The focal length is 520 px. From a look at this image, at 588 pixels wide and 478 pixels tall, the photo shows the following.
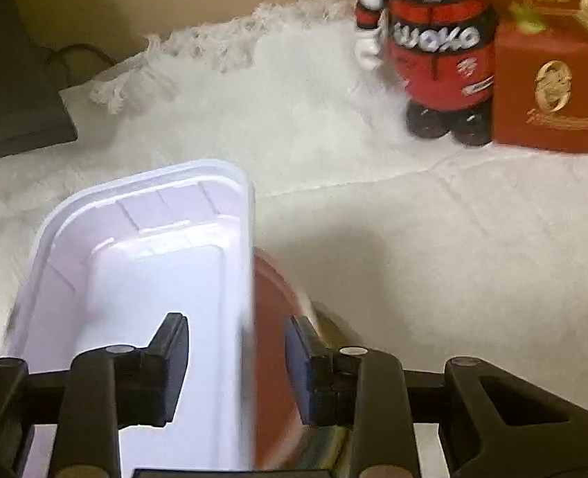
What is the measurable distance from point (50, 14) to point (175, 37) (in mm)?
167

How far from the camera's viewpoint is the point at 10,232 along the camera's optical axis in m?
0.447

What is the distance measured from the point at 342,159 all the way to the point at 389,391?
1.298 ft

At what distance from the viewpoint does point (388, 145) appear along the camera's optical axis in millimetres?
465

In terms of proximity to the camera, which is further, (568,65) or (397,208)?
(397,208)

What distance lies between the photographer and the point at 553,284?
0.336m

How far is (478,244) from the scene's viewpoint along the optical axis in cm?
37.6

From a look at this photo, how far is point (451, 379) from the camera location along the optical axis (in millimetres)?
85

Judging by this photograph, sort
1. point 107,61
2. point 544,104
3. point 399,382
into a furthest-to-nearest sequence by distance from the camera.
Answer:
1. point 107,61
2. point 544,104
3. point 399,382

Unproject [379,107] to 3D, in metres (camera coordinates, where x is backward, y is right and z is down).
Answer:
(-0.483, 0.084, -0.126)

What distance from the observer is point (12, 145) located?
1.523ft

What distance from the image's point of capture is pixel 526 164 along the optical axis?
0.413 metres

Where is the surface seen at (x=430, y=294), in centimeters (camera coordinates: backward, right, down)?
(-36.0, 9.9, 4.0)

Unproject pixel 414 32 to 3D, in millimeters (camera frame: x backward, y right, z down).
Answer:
(-364, 96, -156)

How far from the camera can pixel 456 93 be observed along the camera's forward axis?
0.389 m

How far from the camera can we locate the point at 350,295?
14.83 inches

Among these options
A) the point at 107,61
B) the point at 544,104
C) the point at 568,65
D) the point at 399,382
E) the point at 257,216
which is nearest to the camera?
the point at 399,382

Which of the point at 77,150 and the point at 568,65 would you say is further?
the point at 77,150

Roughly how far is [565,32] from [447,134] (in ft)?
0.532

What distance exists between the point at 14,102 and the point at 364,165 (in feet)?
1.114

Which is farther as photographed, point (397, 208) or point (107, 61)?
point (107, 61)

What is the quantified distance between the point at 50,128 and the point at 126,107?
0.084 meters

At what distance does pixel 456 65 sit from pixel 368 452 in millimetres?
362
